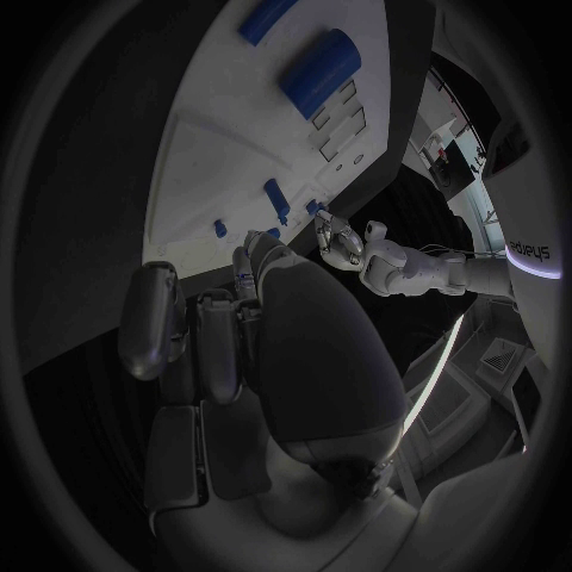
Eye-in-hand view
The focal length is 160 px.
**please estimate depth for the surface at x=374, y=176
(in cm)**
39.8

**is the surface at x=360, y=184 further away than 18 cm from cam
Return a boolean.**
true

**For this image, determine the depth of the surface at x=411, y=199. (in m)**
0.986

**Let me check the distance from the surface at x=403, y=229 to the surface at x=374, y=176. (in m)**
0.903

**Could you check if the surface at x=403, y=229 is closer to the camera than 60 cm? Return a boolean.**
false

